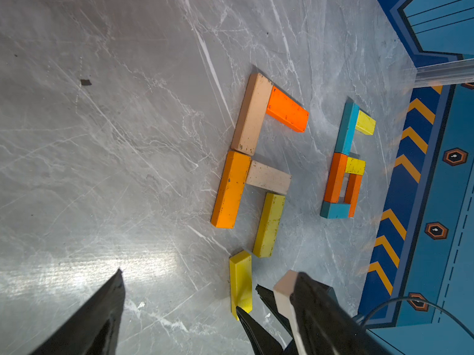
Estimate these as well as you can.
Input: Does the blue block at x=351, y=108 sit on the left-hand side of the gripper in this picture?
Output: No.
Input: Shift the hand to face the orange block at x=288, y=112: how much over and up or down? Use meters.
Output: 0.106 m right; 0.024 m up.
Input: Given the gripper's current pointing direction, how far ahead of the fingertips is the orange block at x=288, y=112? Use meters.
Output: 0.222 m.
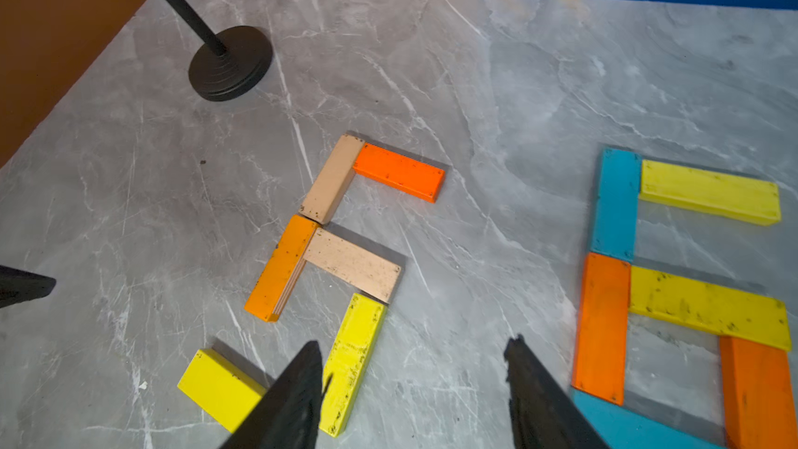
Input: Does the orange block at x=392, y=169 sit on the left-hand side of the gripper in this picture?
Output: Yes.
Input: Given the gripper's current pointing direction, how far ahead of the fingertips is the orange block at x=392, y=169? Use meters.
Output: 0.215 m.
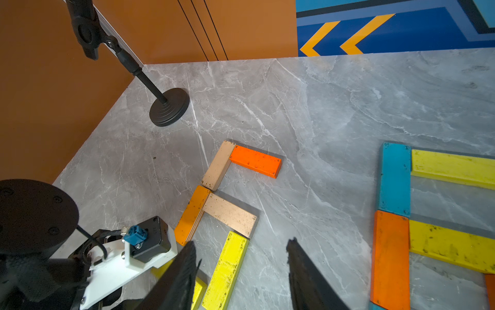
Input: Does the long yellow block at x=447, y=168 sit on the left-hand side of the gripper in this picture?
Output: No.
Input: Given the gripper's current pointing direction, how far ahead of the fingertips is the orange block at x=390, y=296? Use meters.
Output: 0.033 m.
